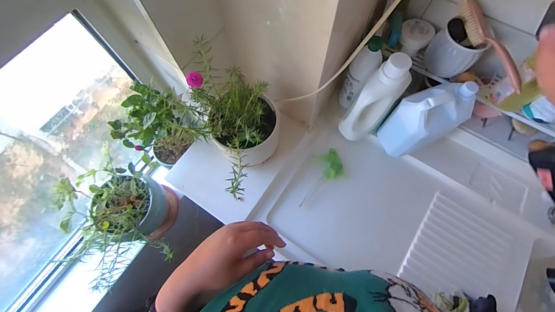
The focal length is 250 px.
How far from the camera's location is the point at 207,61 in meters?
0.471

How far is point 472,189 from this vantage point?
675 mm

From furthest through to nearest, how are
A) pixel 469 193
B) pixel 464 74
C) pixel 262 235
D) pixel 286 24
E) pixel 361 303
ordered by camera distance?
1. pixel 469 193
2. pixel 464 74
3. pixel 286 24
4. pixel 262 235
5. pixel 361 303

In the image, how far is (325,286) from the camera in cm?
29.7

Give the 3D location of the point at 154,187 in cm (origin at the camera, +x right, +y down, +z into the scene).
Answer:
(-34.5, 8.7, 68.8)

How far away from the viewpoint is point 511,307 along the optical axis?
1.920ft

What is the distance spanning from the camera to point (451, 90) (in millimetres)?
547

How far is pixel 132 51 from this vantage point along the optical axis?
0.565m

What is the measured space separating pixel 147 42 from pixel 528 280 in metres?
1.057

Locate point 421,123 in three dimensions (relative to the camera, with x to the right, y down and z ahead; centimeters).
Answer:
(31.0, -6.9, 52.9)

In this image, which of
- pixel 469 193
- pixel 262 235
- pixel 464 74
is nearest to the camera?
pixel 262 235

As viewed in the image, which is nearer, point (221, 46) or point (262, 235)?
point (262, 235)

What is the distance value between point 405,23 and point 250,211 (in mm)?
618

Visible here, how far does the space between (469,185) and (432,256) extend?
0.227m

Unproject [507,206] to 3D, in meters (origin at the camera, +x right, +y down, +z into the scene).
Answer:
(0.613, 0.134, 0.657)

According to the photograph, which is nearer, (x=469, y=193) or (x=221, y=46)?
(x=221, y=46)

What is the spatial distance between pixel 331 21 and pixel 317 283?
1.239ft

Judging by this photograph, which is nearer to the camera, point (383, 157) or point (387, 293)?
point (387, 293)

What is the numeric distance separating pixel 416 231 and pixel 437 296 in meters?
0.147

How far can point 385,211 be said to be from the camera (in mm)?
658

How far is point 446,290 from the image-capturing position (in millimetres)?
583

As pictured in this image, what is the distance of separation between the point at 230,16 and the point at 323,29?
0.220 m

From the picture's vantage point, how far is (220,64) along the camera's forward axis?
0.655 m
